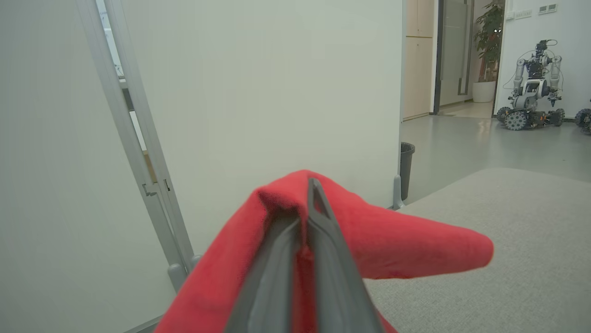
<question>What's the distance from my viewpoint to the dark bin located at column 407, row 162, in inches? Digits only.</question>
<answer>48.0</answer>
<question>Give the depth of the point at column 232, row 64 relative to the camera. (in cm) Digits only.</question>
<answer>62.9</answer>
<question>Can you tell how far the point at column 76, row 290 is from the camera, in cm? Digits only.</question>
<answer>57.1</answer>
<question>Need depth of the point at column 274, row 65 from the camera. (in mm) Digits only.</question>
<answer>687</answer>
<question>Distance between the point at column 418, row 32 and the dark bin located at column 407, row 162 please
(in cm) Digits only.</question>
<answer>285.0</answer>
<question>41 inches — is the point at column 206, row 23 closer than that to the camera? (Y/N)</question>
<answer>Y</answer>
